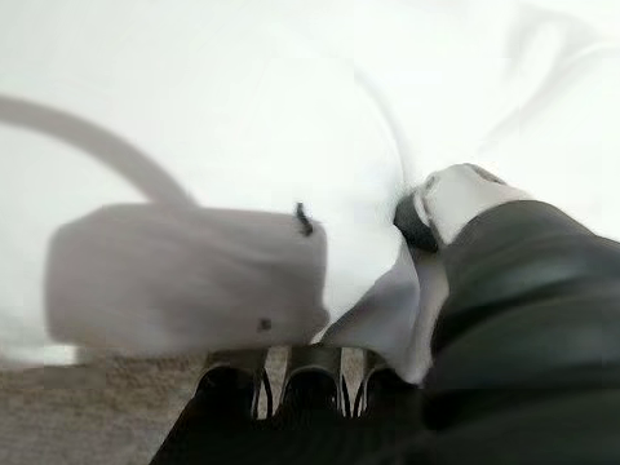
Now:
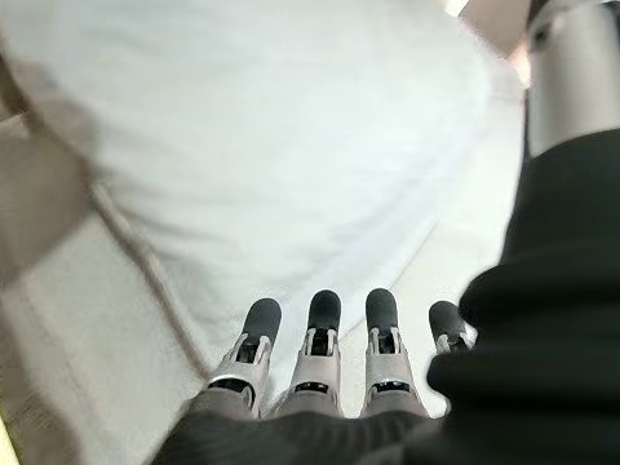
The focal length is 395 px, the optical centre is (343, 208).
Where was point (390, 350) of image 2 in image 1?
on the gripper
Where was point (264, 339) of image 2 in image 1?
on the gripper
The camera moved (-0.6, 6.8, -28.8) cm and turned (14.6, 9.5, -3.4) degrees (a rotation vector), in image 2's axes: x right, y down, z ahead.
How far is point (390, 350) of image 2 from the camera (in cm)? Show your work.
In image 1: it moves with the camera, so can't triangulate
Depth by eye ≈ 10.2 cm
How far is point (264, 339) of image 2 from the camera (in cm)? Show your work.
In image 1: it moves with the camera, so can't triangulate
Depth by eye ≈ 10.8 cm
